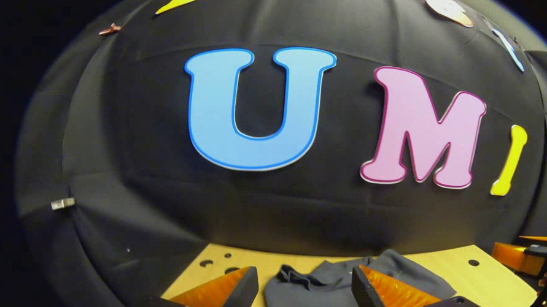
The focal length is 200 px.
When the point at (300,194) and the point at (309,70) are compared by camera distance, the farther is the point at (300,194).
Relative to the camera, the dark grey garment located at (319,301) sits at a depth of 13in.
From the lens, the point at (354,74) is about 15in away.
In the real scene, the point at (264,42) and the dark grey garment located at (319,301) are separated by 27in, point to point.
